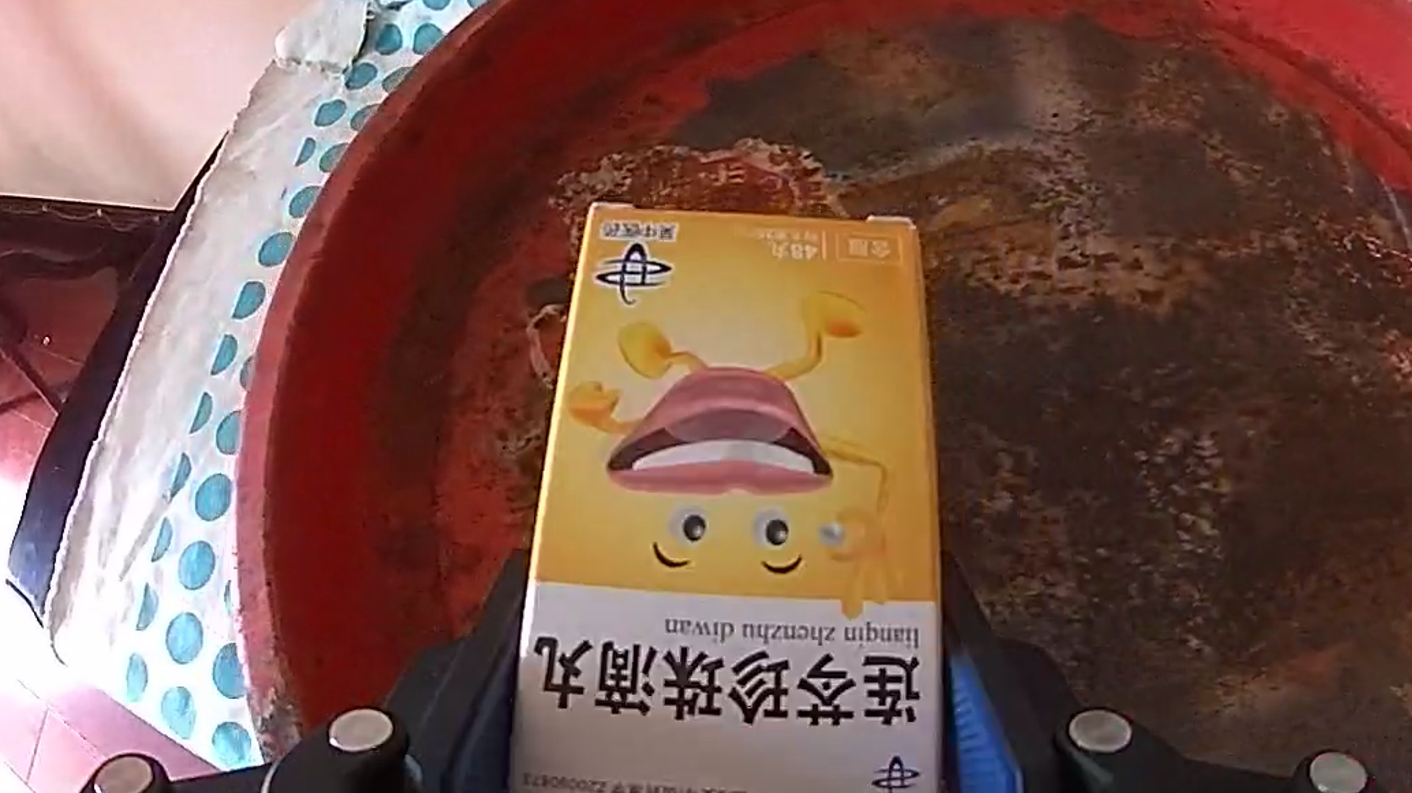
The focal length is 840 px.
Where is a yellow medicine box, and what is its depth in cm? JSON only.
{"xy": [729, 629], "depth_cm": 9.3}
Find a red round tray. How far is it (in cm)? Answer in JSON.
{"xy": [1314, 426], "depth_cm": 14.7}
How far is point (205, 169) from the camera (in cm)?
46.4
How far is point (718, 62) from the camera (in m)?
0.221
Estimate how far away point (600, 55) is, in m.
0.211
